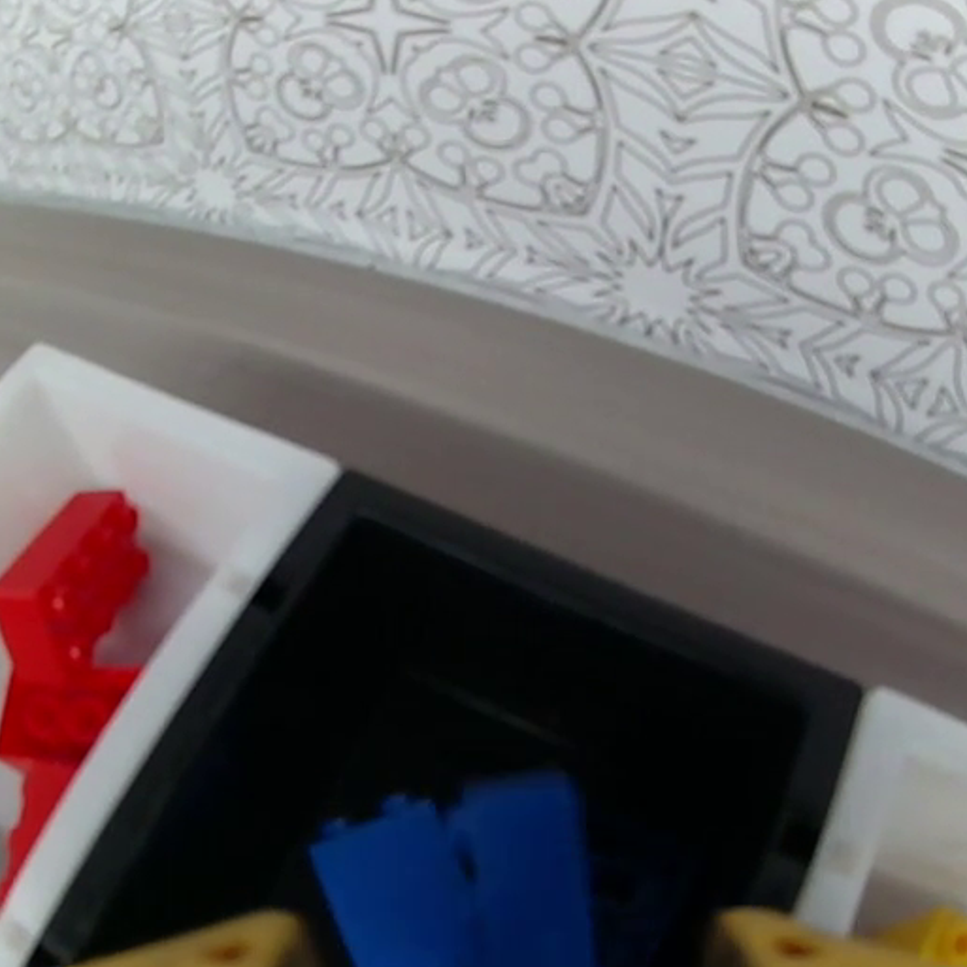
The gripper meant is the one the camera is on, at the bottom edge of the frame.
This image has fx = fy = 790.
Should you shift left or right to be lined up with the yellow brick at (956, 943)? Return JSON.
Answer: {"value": "right"}
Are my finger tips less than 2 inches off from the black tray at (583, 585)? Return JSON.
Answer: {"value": false}
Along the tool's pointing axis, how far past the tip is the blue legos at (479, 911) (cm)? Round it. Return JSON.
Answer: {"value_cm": 5}
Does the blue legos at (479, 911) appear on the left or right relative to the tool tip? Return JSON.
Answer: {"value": "left"}
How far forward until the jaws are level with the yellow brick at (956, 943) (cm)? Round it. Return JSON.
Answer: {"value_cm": 3}
